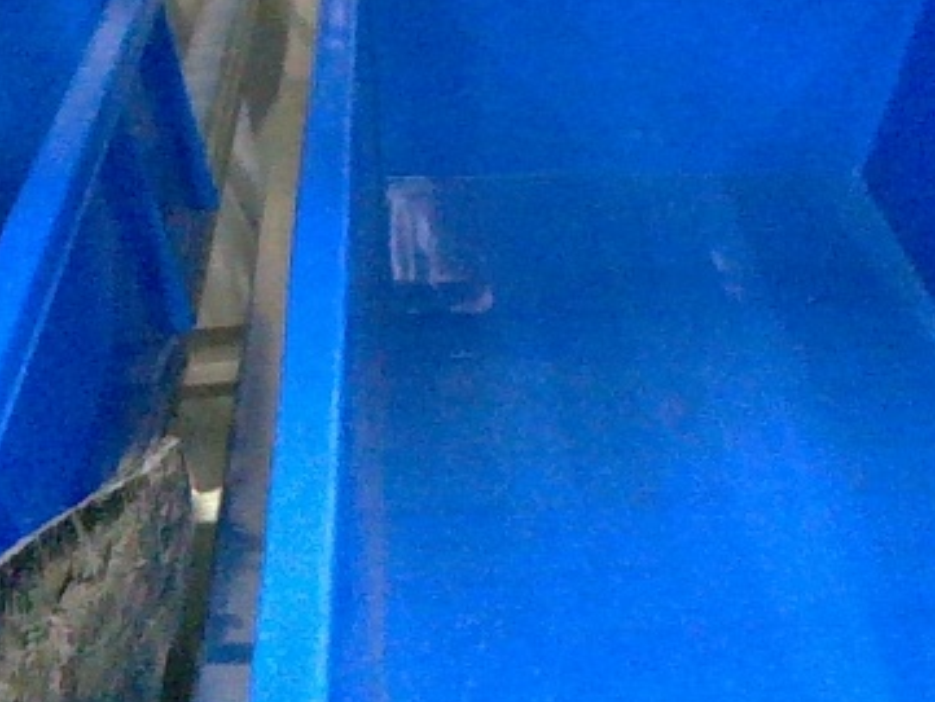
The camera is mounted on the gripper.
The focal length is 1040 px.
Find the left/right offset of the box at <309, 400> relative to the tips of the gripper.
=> 6.6 cm to the left
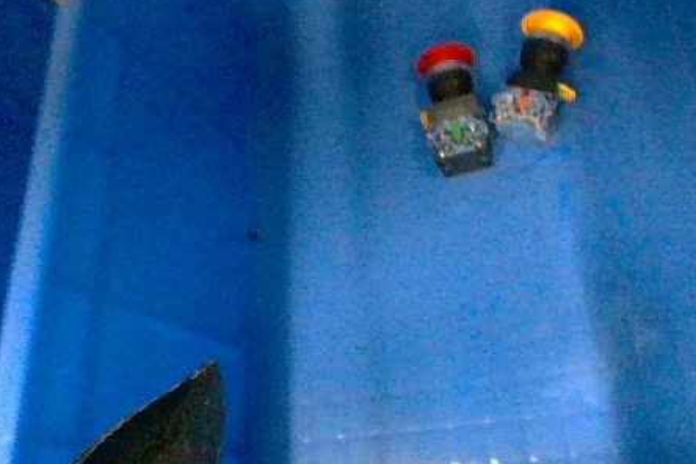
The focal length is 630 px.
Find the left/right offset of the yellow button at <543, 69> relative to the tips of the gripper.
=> 6.9 cm to the right
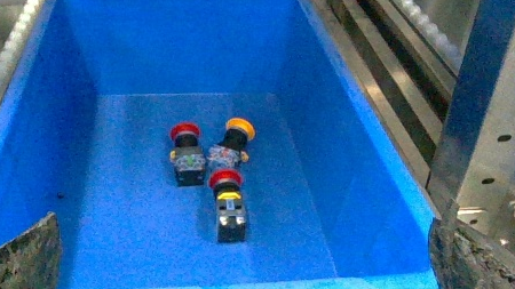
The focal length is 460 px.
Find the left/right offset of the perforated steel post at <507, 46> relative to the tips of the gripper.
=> 22.9 cm to the right
